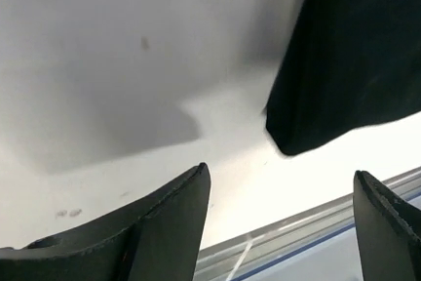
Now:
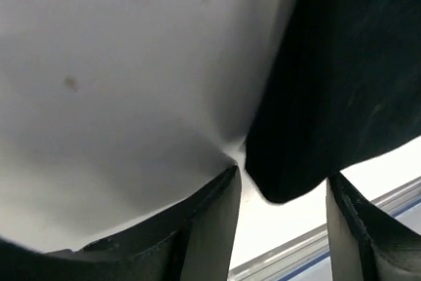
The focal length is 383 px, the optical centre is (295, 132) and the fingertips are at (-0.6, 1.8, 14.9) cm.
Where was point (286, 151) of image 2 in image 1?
[298, 112]
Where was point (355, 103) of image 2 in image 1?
[355, 74]
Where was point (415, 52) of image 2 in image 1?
[407, 33]
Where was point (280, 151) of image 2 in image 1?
[293, 112]
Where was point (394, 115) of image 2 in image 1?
[391, 88]
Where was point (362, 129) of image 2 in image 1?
[362, 98]
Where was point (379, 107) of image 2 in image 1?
[377, 81]
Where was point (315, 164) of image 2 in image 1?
[321, 125]
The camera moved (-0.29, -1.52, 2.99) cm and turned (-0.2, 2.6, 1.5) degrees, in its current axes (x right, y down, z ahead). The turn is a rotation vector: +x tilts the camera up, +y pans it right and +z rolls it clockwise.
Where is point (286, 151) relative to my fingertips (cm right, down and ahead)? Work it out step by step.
Match in image 1: (298, 112)
Lens distortion: small
Corrected for the turn = (298, 112) rotated by (0.2, -2.6, -1.5) degrees = (280, 111)
Disparity in y = 111 - 151 = -40 px
Pixels from centre = 111 - 132 = -21 px
Depth = (focal length * move down - pixels from centre * move ahead) / disparity = (383 * (-1.52) - (-21) * 2.99) / (-40) = (-582.16 - (-62.79)) / (-40) = -519.37 / (-40) = 13.0 cm
Right of the camera = (x - centre x) * depth / focal length = (286 - 295) * 13.0 / 383 = -0.3 cm
Down from the camera = (y - centre y) * depth / focal length = (151 - 132) * 13.0 / 383 = 0.6 cm
From the fingertips = (right, down, depth) - fingertips = (-0.3, 0.6, 13.0) - (-0.6, 1.8, 14.9) = (0.3, -1.2, -1.9) cm
Would closing now pinch that exact spot? no
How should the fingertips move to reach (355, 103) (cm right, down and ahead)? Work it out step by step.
Match in image 1: (355, 74)
Lens distortion: small
Corrected for the turn = (355, 74) rotated by (0.2, -2.6, -1.5) degrees = (336, 72)
Disparity in y = 72 - 103 = -31 px
Pixels from centre = 72 - 132 = -60 px
Depth = (focal length * move down - pixels from centre * move ahead) / disparity = (383 * (-1.52) - (-60) * 2.99) / (-31) = (-582.16 - (-179.4)) / (-31) = -402.76 / (-31) = 13.0 cm
Right of the camera = (x - centre x) * depth / focal length = (355 - 295) * 13.0 / 383 = 2.0 cm
Down from the camera = (y - centre y) * depth / focal length = (103 - 132) * 13.0 / 383 = -1.0 cm
From the fingertips = (right, down, depth) - fingertips = (2.0, -1.0, 13.0) - (-0.6, 1.8, 14.9) = (2.6, -2.8, -1.9) cm
Would closing now pinch that exact spot? no
